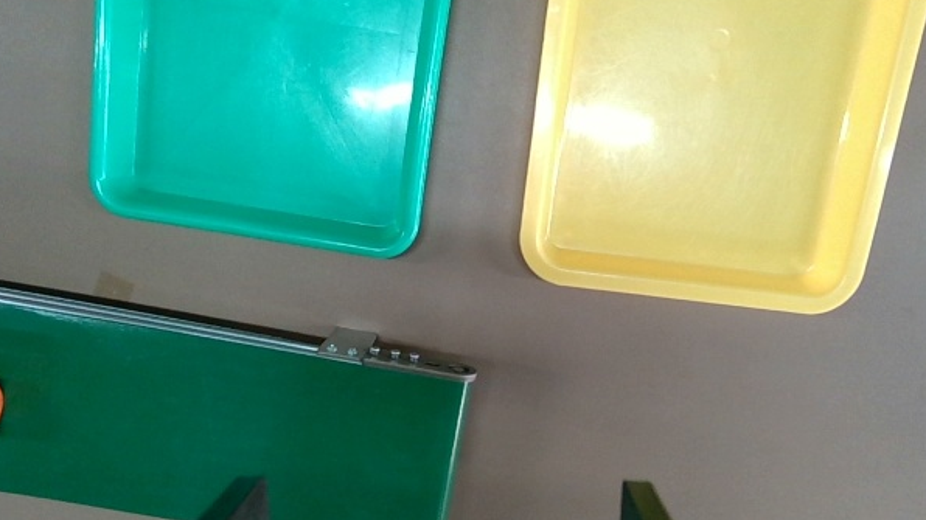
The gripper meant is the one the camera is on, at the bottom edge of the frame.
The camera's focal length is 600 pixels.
Is moving up or moving down in the wrist cam view what aims the gripper at the green tray at (271, 33)?
A) down
B) up
=> B
Measure how far the yellow tray at (729, 53) is from the gripper's fingertips.
A) 41.5 cm
B) 22.2 cm
=> A
The green tray at (271, 33), left of the hand or right of it?
A) left
B) right
=> A
Project the fingertip-to-green tray at (271, 33) vector onto the approach axis: how long is it?
A) 66.7 cm
B) 139.7 cm
C) 15.2 cm
D) 31.8 cm
=> D
